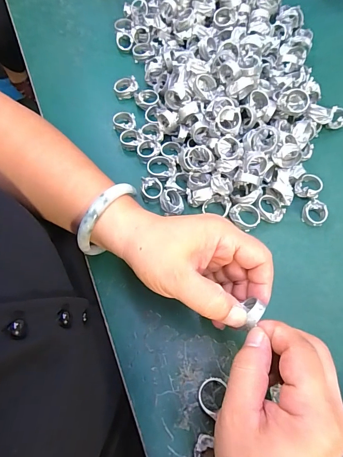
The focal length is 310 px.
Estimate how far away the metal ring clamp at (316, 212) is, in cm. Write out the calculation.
Endpoints: (315, 198), (315, 226)
True span ≈ 2.8 cm
Span in pixels = 226 - 198 = 28 px
Distance from the camera = focal length · true span / span in pixels = 310 · 2.8 / 28 = 31.0 cm
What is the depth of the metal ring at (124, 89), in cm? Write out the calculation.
Endpoints: (115, 94), (137, 82)
True span ≈ 3.1 cm
Span in pixels = √((137 - 115)² + (94 - 82)²) = 25 px
Distance from the camera = focal length · true span / span in pixels = 310 · 3.1 / 25 = 38.4 cm
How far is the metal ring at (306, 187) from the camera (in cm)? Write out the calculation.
Endpoints: (293, 186), (323, 186)
True span ≈ 3.1 cm
Span in pixels = 323 - 293 = 30 px
Distance from the camera = focal length · true span / span in pixels = 310 · 3.1 / 30 = 32.0 cm
